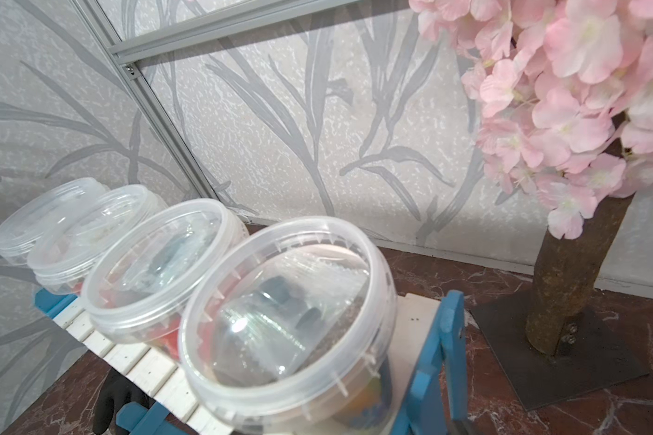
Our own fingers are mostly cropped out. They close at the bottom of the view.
Is the yellow tub near (x=285, y=318) rightward of where the gripper currently is? (Y/N)
N
how much up/down does the arm need to go, in the gripper's own frame, to face the yellow tub near (x=285, y=318) straight on
Move 24mm up.
Need depth of the yellow tub near (x=285, y=318) from the camera.
About 102mm.
